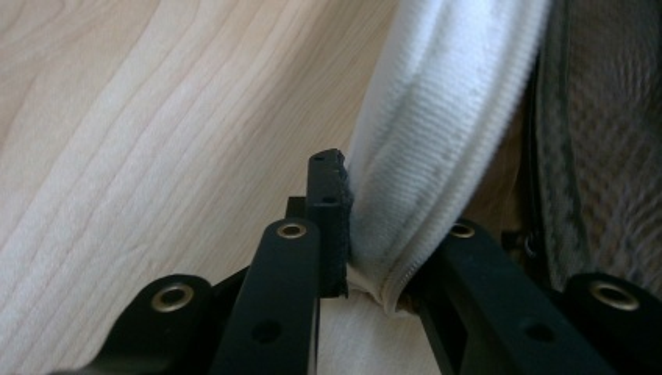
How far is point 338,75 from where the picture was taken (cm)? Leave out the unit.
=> 16.6
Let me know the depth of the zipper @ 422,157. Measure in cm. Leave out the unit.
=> 7.6
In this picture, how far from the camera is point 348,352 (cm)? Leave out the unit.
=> 12.4
